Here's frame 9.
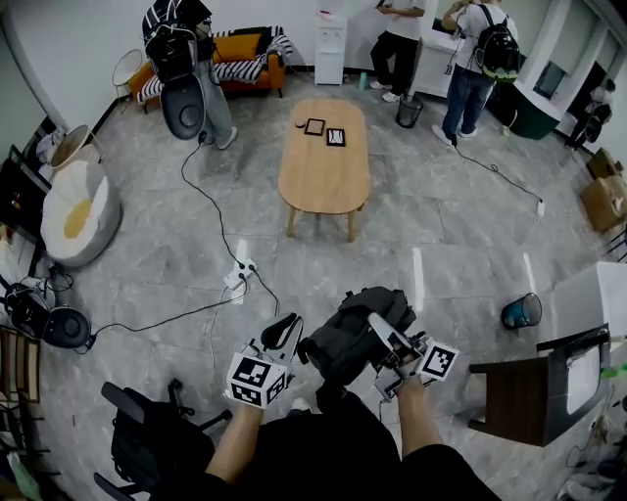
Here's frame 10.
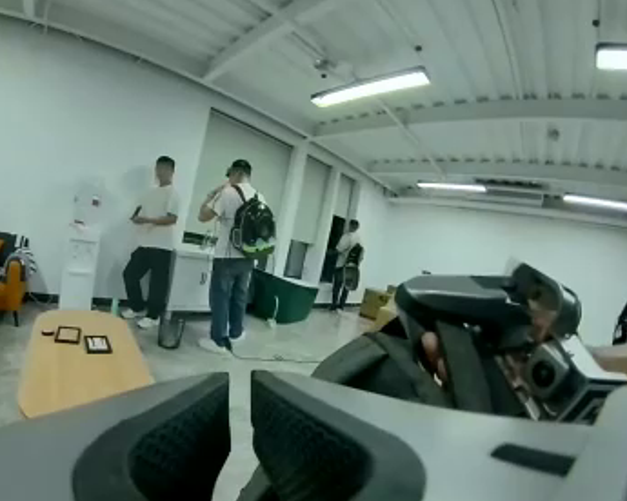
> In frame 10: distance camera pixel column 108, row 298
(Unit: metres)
2.20 meters
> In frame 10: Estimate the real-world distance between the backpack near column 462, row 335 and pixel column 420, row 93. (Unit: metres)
3.13 meters
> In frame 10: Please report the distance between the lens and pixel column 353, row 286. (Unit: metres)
4.74 meters
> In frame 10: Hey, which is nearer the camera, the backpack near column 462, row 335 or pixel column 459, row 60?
the backpack near column 462, row 335
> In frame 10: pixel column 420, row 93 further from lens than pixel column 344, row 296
no
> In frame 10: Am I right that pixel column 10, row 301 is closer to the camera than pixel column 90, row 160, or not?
yes
